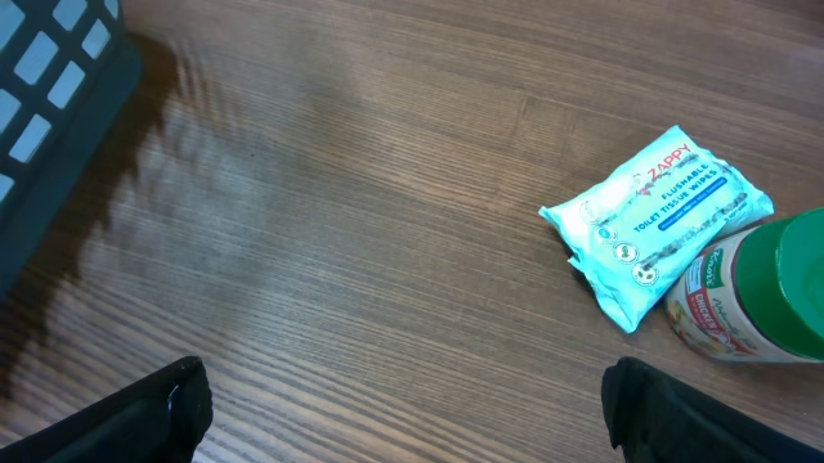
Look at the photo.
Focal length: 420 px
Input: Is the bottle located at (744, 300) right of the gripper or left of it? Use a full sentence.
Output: Aligning the TCP with the bottle located at (744, 300) requires a shift to the right.
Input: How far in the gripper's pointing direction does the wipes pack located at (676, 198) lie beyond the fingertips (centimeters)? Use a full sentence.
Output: In the gripper's forward direction, the gap from the tips to the wipes pack located at (676, 198) measures 15.6 cm.
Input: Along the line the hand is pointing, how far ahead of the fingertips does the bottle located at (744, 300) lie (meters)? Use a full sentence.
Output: Moving straight along its axis, the tool tip reaches the level of the bottle located at (744, 300) after 0.087 m.
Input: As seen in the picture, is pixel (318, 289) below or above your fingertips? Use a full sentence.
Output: Pixel (318, 289) appears above the fingertips in the picture.
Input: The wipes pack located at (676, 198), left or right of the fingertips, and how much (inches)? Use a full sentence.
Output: The lateral move that lines the hand up with the wipes pack located at (676, 198) is 6.1 in right.
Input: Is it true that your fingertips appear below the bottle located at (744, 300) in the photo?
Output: Yes.
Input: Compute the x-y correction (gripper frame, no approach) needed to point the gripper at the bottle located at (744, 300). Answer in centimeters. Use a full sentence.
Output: To center the bottle located at (744, 300) on the tool axis, the gripper moves 15.3 cm right and 3.9 cm down.
